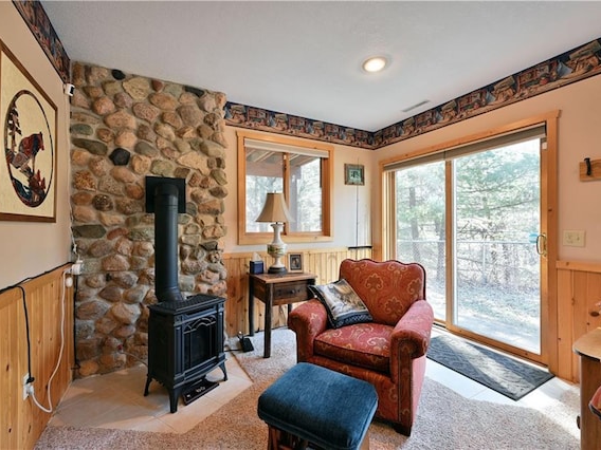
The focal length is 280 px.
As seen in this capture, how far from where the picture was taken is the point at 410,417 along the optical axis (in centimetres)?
158

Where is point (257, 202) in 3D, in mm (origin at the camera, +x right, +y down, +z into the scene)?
(-489, -259, 3189)

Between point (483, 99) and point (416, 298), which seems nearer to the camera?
point (416, 298)

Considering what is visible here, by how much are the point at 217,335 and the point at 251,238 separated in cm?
119

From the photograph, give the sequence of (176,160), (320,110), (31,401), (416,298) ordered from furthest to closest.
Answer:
(320,110) → (176,160) → (416,298) → (31,401)

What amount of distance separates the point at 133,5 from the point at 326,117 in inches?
85.8

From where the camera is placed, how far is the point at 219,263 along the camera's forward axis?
9.06ft

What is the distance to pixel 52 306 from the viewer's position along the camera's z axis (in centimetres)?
175

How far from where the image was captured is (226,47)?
200 centimetres

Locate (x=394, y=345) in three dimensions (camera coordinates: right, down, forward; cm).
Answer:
(54, 70, 161)

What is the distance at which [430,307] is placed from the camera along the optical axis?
79.2 inches

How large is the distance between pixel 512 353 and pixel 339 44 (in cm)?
298

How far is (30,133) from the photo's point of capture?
4.75 ft

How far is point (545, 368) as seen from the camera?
2281mm

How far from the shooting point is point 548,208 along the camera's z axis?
2.26 metres

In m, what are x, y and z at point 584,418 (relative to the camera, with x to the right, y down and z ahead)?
(1.35, 0.93, 1.33)

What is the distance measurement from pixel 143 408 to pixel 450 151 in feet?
11.4

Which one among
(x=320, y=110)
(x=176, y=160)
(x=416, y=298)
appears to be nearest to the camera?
(x=416, y=298)

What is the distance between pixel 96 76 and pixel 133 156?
26.2 inches

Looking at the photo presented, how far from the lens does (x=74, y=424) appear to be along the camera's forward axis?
1.70m

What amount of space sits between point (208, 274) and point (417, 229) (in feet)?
8.16

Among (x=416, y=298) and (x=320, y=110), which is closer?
(x=416, y=298)

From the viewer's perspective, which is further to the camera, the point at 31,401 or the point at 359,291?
the point at 359,291
